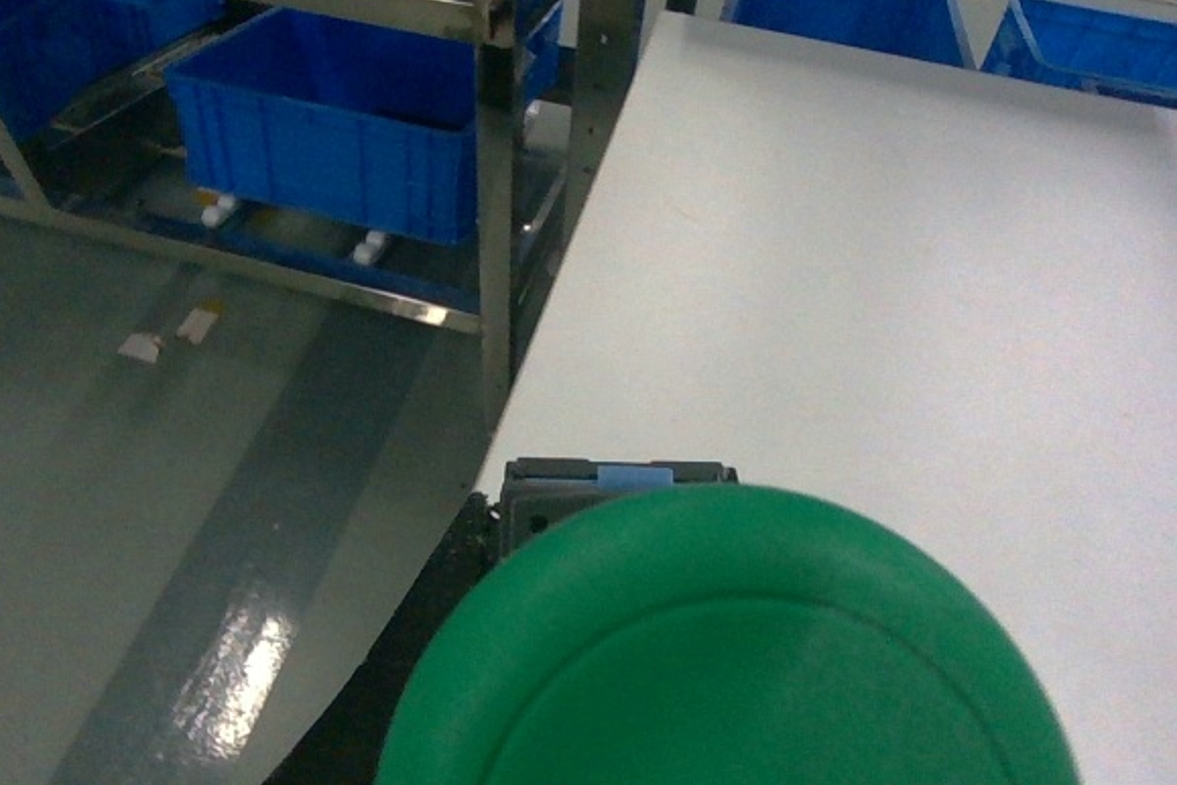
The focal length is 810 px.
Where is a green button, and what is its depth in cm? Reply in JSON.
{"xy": [742, 657], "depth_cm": 7.0}
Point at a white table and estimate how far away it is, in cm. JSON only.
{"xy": [852, 281], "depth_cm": 41.9}
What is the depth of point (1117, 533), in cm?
33.0
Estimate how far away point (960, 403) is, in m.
0.371
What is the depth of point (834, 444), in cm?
35.0
